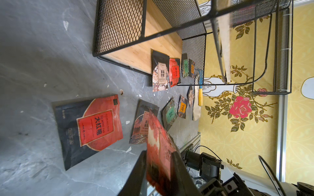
From this vantage point, how far off is point (124, 85)?
A) 209mm
B) 292mm
C) 574mm
D) 410mm
A)

what depth is the flat red tea bag seen at (91, 128) at
A) 86mm
B) 161mm
C) 25mm
D) 46mm
B)

please estimate depth for point (135, 63)
A) 209mm
B) 352mm
A)

